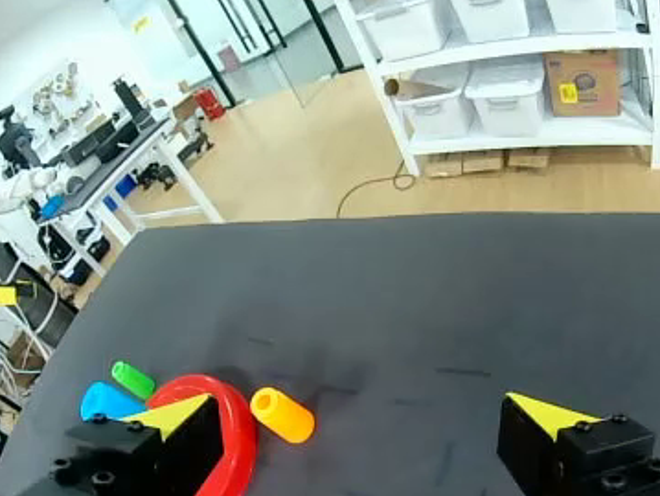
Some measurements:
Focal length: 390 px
How far off is pixel 489,322 from whoever took this picture? -> Around 30.0 centimeters
Estimate the distance that separates pixel 458,439 and pixel 445,57. -> Around 130.5 centimeters
Which one's nearer, pixel 585,265 or pixel 469,454? -> Pixel 469,454
I'm trying to tell which is farther from the camera, pixel 149,63 or pixel 458,439. -> Pixel 149,63
Along the viewing direction, how far away is pixel 445,57? -> Around 121.5 centimeters
What's the straight distance from pixel 469,454 over to pixel 585,265? -> Around 19.3 centimeters
